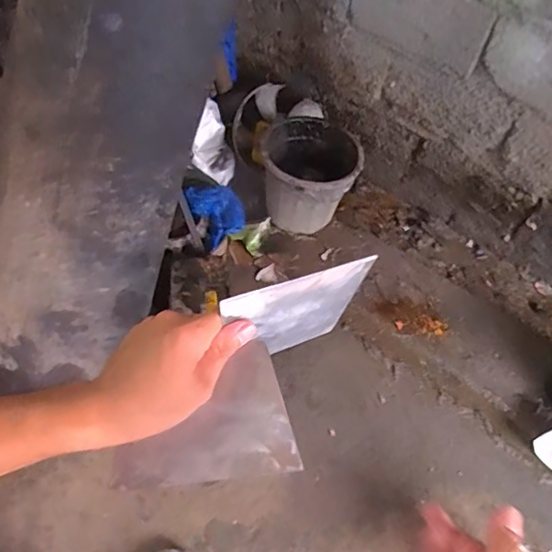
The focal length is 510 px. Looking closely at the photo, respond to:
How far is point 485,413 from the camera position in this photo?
138.3 centimetres

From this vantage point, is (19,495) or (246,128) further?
(246,128)

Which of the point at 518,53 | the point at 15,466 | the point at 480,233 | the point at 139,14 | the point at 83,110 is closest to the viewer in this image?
the point at 15,466

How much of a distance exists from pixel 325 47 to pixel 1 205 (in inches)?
39.74

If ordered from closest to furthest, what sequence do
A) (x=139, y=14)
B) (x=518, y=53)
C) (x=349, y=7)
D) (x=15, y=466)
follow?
(x=15, y=466) → (x=139, y=14) → (x=518, y=53) → (x=349, y=7)

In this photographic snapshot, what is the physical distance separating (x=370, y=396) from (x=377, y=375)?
0.209ft

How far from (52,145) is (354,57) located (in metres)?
0.944

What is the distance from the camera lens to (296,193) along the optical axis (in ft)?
4.875

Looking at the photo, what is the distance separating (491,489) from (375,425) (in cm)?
31.4

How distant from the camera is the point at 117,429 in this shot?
1.160ft

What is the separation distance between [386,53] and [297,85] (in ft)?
1.103

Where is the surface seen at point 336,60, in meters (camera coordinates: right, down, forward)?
(0.184, -0.648, 1.550)

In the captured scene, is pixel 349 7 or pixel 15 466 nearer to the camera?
pixel 15 466

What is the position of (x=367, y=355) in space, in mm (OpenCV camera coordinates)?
(260, 226, 1464)

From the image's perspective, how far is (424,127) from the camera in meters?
1.542

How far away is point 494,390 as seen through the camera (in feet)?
4.649

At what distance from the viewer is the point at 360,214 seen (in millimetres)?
1739

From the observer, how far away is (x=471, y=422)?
1.368 m

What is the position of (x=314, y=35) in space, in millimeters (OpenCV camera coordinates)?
(113, -712, 1521)

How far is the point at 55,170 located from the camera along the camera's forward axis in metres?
0.980

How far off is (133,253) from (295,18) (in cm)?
94.3

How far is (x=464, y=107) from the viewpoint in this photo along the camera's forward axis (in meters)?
1.413

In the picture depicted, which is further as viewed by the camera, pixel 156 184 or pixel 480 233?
pixel 480 233
